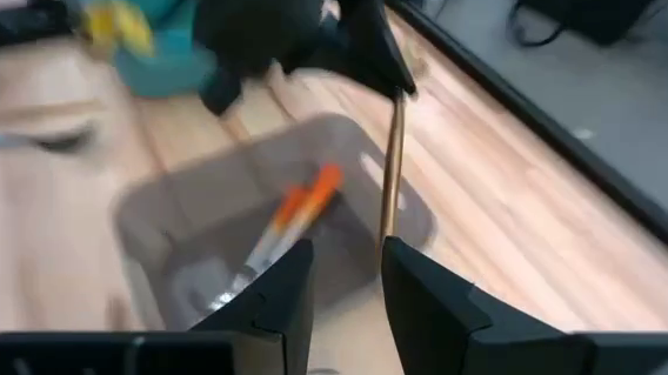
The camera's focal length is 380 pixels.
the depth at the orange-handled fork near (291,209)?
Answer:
It's roughly 0.350 metres from the lens.
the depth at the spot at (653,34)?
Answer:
It's roughly 2.320 metres from the lens.
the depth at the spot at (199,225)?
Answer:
It's roughly 0.340 metres from the lens.
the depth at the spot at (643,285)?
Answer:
It's roughly 0.361 metres from the lens.
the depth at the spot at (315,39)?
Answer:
It's roughly 0.208 metres from the lens.
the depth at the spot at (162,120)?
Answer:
It's roughly 0.408 metres from the lens.
